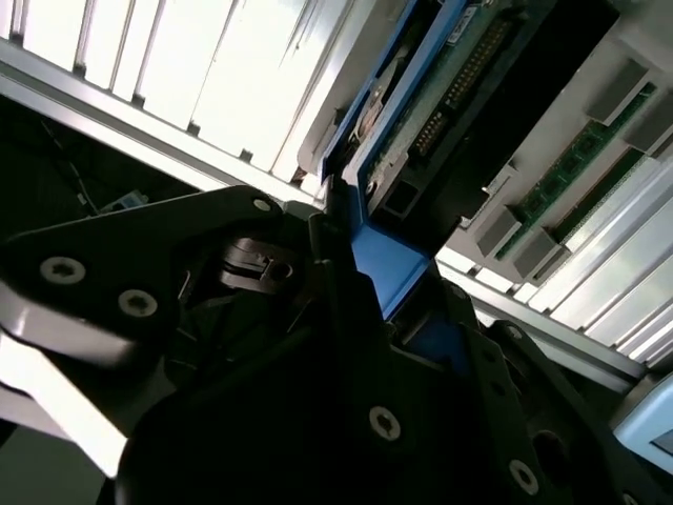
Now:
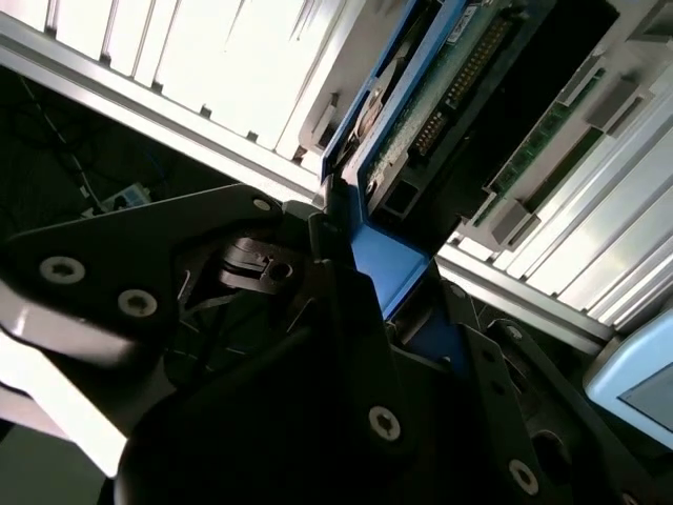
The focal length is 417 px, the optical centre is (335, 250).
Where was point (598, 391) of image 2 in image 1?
[630, 435]
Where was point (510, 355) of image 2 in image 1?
on the gripper
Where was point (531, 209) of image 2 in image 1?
[558, 239]
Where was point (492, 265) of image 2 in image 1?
[513, 297]
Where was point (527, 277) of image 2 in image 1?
[551, 310]
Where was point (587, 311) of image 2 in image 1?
[616, 347]
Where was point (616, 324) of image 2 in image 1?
[649, 361]
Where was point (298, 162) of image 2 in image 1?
[296, 185]
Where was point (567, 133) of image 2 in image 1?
[603, 155]
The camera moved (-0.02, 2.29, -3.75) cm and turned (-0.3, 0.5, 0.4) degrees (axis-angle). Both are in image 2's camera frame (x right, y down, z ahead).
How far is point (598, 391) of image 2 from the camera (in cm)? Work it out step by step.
Match in image 1: (630, 435)
Lens distortion: small
Without the rotation = (630, 435) rotated by (0.3, -0.5, -0.4) degrees = (625, 429)
Disparity in y = 429 - 391 = 38 px
Pixels from centre = 429 - 250 = 179 px
Depth = (focal length · move down - pixels from centre · move ahead) / disparity = (417 · 2.29 - 179 · (-3.75)) / 38 = (954.93 - (-671.25)) / 38 = 1626.18 / 38 = 42.8 cm
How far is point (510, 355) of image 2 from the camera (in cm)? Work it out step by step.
Match in image 1: it moves with the camera, so can't triangulate
Estimated depth ≈ 11.5 cm
